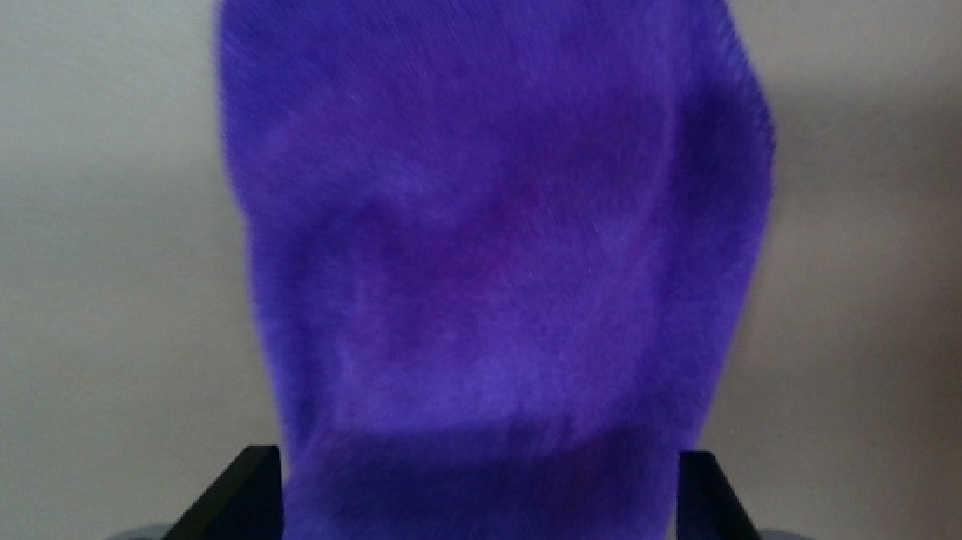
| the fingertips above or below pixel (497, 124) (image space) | below |
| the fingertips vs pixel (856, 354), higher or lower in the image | lower |
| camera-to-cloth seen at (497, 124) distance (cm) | 16.0 |
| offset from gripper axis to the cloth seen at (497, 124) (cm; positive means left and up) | -0.3, +8.2 |
